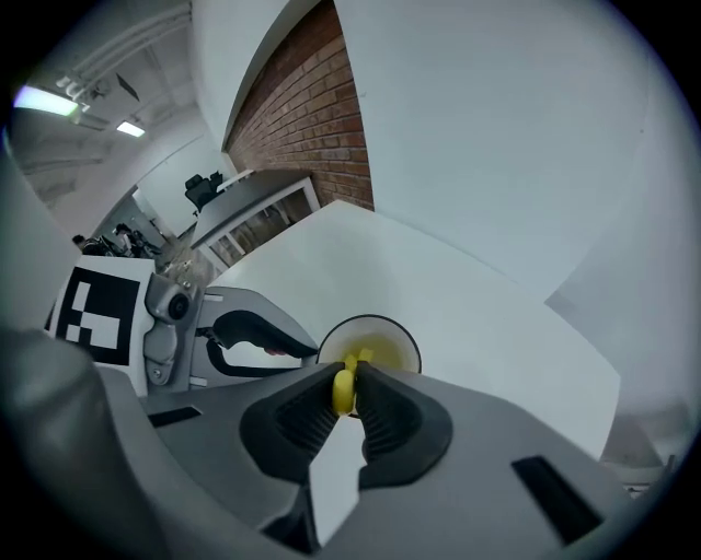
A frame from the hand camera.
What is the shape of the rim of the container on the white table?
The rim of the container is round.
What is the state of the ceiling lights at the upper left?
Switched on
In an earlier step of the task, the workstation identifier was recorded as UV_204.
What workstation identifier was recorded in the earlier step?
The recorded workstation identifier was UV_204.
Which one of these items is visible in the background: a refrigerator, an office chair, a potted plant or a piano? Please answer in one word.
Chair
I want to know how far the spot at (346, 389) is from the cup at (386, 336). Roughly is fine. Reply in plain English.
Straight line: 5 cm.
